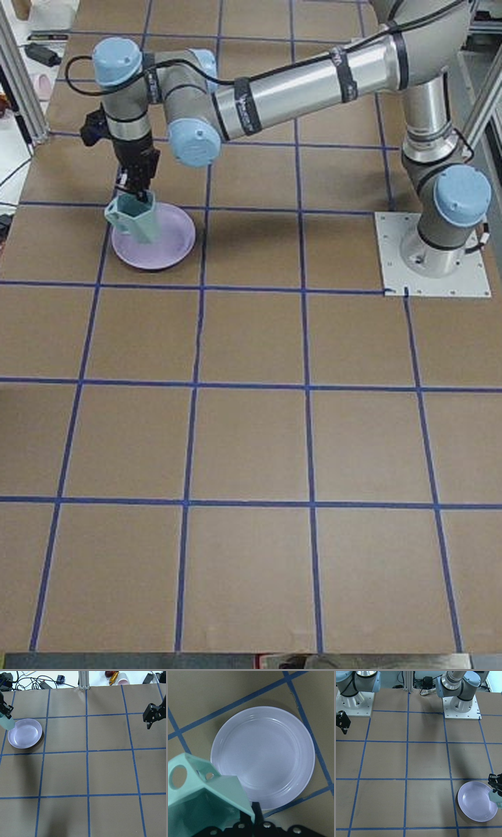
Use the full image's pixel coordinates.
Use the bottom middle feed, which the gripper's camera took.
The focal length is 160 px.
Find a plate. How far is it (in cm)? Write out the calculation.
Position in the image: (270, 764)
Opposite edges: (229, 719), (305, 787)
Apparent size = √((305 − 229)² + (787 − 719)²) = 102 px
Real size ≈ 19.7 cm
Distance = focal length × real size ÷ apparent size = 160 × 19.7 ÷ 102 = 30.9 cm
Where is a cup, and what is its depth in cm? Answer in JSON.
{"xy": [203, 803], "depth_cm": 22.0}
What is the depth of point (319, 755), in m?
0.331
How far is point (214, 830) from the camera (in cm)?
10.6
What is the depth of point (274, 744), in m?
0.326
